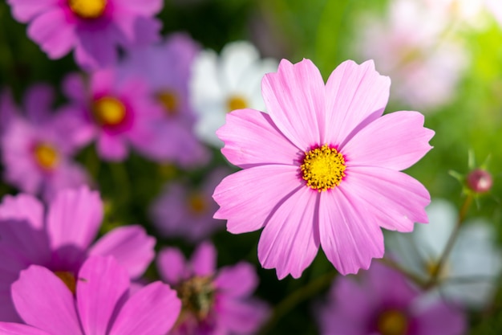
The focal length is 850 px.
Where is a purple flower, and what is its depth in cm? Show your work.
Pixel: (188, 210)
Opposite edges: (156, 227), (226, 173)
Size in pixels = √((226 - 156)² + (227 - 173)²) = 88 px
True size ≈ 5.4 cm
Depth = focal length × true size / size in pixels = 850 × 5.4 / 88 = 52.2 cm
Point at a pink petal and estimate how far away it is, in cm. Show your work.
Pixel: (291, 234)
Opposite edges: (277, 276), (307, 187)
Size in pixels = √((307 - 277)² + (276 - 187)²) = 94 px
True size ≈ 3.3 cm
Depth = focal length × true size / size in pixels = 850 × 3.3 / 94 = 29.8 cm
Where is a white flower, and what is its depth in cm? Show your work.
Pixel: (226, 86)
Opposite edges: (196, 133), (253, 46)
Size in pixels = √((253 - 196)² + (133 - 46)²) = 104 px
True size ≈ 6.1 cm
Depth = focal length × true size / size in pixels = 850 × 6.1 / 104 = 49.9 cm
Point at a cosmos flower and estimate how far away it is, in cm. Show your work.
Pixel: (322, 167)
Opposite edges: (258, 257), (388, 79)
Size in pixels = √((388 - 258)² + (257 - 79)²) = 220 px
True size ≈ 7.7 cm
Depth = focal length × true size / size in pixels = 850 × 7.7 / 220 = 29.8 cm
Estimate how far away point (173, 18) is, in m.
0.61
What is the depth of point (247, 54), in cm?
49.7
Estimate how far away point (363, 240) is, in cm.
29.7
